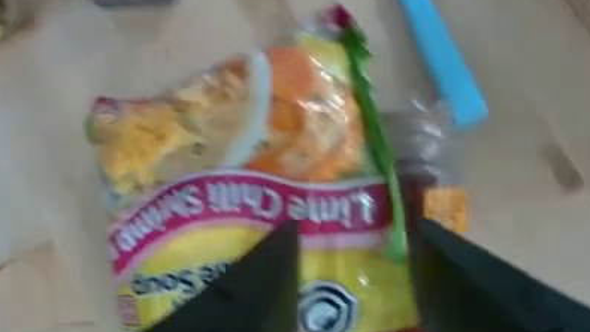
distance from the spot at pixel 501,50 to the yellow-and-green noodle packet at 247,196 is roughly five inches
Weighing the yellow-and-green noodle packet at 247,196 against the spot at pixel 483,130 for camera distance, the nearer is the yellow-and-green noodle packet at 247,196.
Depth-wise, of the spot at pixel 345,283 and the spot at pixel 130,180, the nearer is the spot at pixel 345,283.
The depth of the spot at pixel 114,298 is nine inches.
